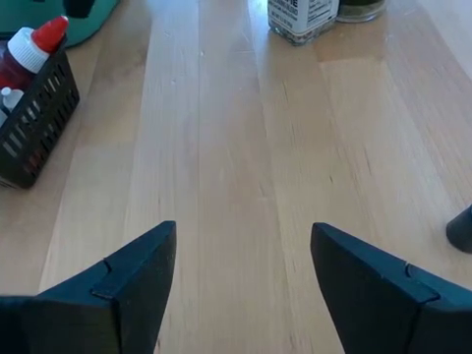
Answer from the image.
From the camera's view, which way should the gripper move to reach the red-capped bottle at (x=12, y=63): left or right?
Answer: left
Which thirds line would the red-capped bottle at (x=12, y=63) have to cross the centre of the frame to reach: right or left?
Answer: right
